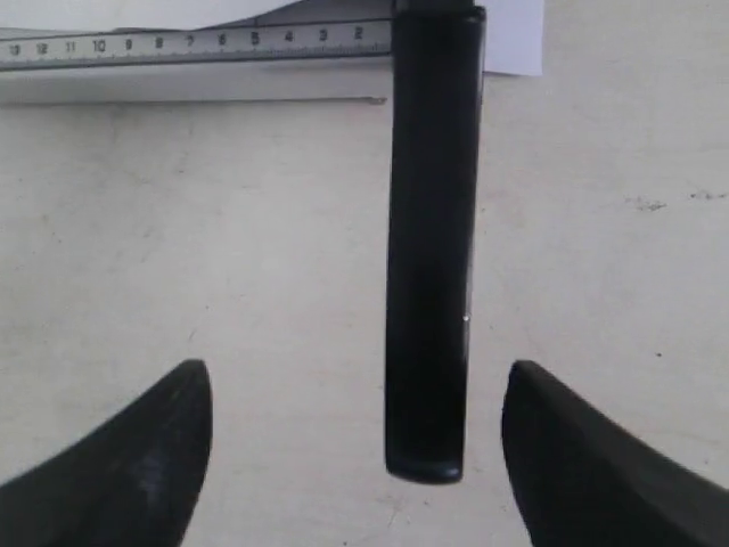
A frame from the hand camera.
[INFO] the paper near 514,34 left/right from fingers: Right: 0.05 m.
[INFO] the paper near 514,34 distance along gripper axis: 0.09 m.
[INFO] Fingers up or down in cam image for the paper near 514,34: Up.
